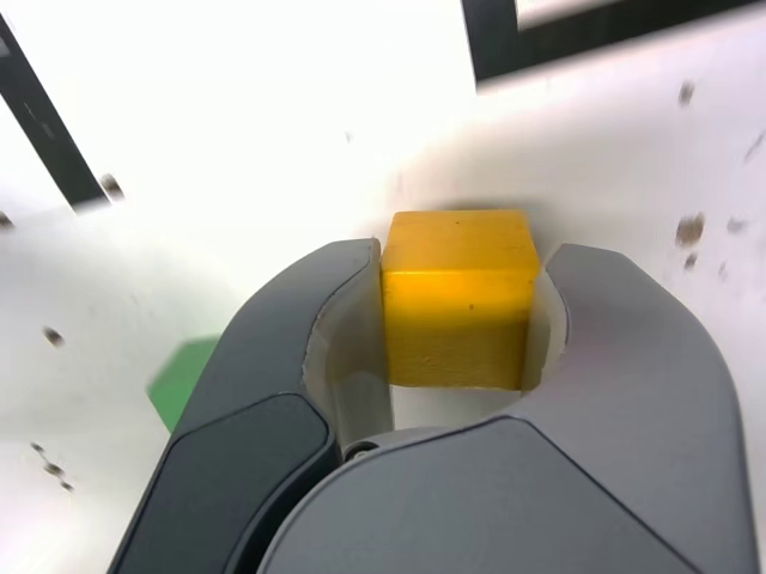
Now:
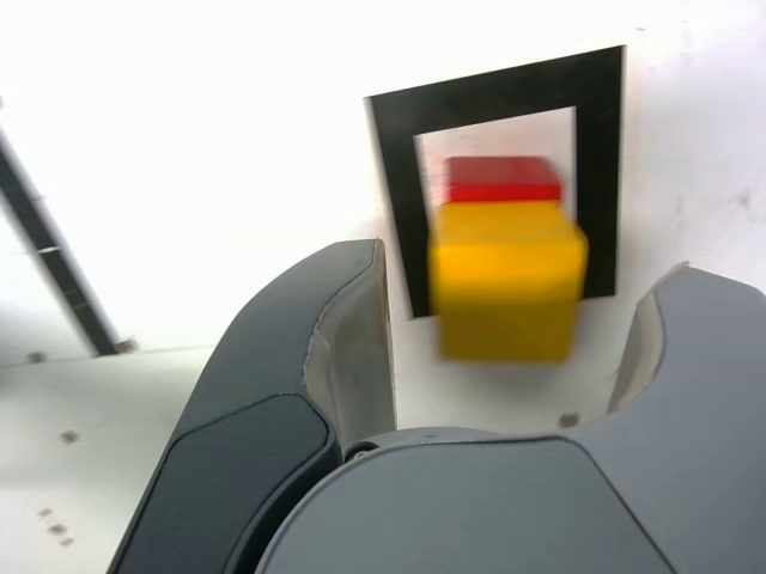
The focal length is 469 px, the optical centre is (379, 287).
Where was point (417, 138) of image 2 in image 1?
out of view
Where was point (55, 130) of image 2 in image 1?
out of view
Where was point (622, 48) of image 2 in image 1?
out of view
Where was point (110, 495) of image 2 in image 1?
[110, 415]
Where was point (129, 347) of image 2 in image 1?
[114, 188]
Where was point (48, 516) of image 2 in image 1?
[41, 451]
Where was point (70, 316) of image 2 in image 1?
[35, 150]
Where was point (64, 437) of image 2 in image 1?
[47, 337]
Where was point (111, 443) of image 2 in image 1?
[104, 338]
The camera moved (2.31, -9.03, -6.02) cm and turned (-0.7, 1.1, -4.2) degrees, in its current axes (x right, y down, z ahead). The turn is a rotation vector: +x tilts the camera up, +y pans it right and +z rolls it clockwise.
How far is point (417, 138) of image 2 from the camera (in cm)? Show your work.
In image 1: out of view, so can't triangulate
Depth by eye: about 19.3 cm
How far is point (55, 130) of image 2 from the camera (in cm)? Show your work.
In image 1: out of view, so can't triangulate
Depth by eye: about 21.0 cm
